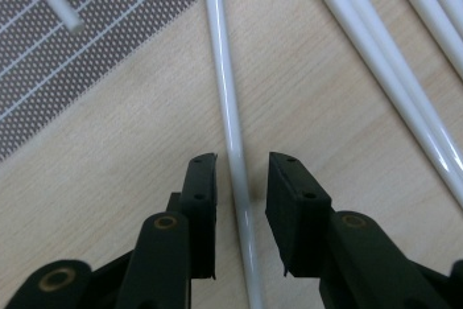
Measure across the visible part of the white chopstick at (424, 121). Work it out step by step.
Real size ≈ 1.2 cm
Endpoints: (411, 130), (436, 114)
Apparent size = √((436 - 411)² + (130 - 114)²) = 30 px
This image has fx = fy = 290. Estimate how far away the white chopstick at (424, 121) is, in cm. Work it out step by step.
Distance from the camera = focal length × real size / apparent size = 290 × 1.2 / 30 = 11.6 cm
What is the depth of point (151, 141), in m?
0.12
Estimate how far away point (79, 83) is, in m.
0.11
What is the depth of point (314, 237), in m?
0.07
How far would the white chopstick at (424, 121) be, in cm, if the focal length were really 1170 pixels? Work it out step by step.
Distance from the camera = focal length × real size / apparent size = 1170 × 1.2 / 30 = 46.8 cm
